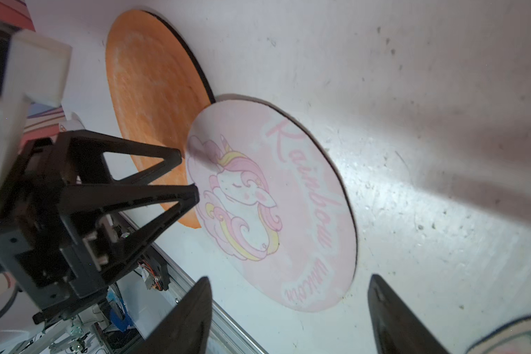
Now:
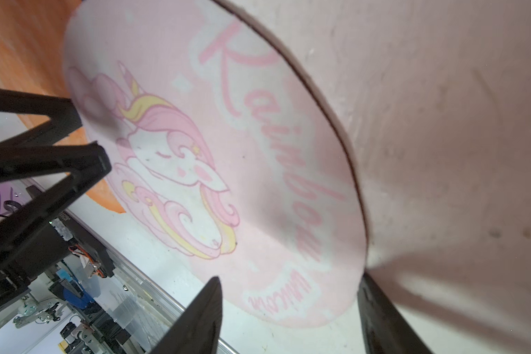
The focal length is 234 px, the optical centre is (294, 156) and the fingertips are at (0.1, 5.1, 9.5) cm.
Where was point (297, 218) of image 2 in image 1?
[317, 220]
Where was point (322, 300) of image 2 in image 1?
[335, 279]
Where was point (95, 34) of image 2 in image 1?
[213, 119]
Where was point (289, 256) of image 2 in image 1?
[313, 248]
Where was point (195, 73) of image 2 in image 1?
[263, 141]
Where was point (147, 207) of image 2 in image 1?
[218, 222]
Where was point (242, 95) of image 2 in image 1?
[287, 152]
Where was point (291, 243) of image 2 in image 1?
[314, 237]
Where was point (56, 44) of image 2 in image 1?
[185, 122]
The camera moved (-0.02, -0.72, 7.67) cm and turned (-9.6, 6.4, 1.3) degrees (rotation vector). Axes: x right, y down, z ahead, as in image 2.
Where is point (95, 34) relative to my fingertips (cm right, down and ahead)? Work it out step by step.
Same point in image 1: (213, 119)
Lens distortion: small
Without the rotation = (213, 119) rotated by (9.6, -6.4, -1.3) degrees = (177, 77)
Parallax in x = 177 - 95 = 82 px
Pixels from centre = 177 - 294 = -117 px
Depth = (focal length * move right - pixels from centre * move ahead) / parallax = (234 * (-0.02) - (-117) * 7.67) / 82 = (-4.68 - (-897.39)) / 82 = 892.71 / 82 = 10.9 cm
Right of the camera ~ -9.3 cm
Down from the camera ~ -5.3 cm
From the fingertips = (right, down, depth) - fingertips = (-9.3, -5.3, 10.9) - (0.1, 5.1, 9.5) = (-9.4, -10.4, 1.4) cm
Between the fingers? no
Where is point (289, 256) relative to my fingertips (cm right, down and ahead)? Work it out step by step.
Same point in image 1: (313, 248)
Lens distortion: small
Without the rotation = (313, 248) rotated by (9.6, -6.4, -1.3) degrees = (288, 205)
Parallax in y = 205 - 256 = -51 px
Pixels from centre = 205 - 156 = 49 px
Depth = (focal length * move down - pixels from centre * move ahead) / parallax = (234 * (-0.72) - 49 * 7.67) / (-51) = (-168.48 - 375.83) / (-51) = -544.31 / (-51) = 10.7 cm
Right of the camera ~ -0.3 cm
Down from the camera ~ 4.3 cm
From the fingertips = (right, down, depth) - fingertips = (-0.3, 4.3, 10.7) - (0.1, 5.1, 9.5) = (-0.4, -0.8, 1.2) cm
Between the fingers? maybe
